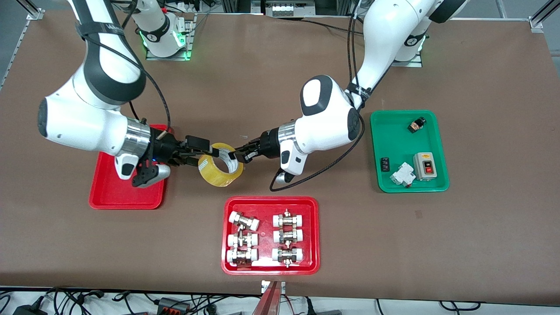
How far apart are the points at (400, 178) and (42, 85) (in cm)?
152.8
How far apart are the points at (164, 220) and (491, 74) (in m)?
1.482
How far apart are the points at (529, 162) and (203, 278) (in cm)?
130.2
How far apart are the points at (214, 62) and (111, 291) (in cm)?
96.4
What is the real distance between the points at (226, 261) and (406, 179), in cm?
70.6
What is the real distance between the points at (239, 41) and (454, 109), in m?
0.975
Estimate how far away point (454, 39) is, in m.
1.302
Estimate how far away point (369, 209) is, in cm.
105.2
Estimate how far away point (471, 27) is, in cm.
132.2
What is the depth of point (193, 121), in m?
1.172
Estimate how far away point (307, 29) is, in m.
1.307
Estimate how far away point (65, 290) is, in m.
0.970
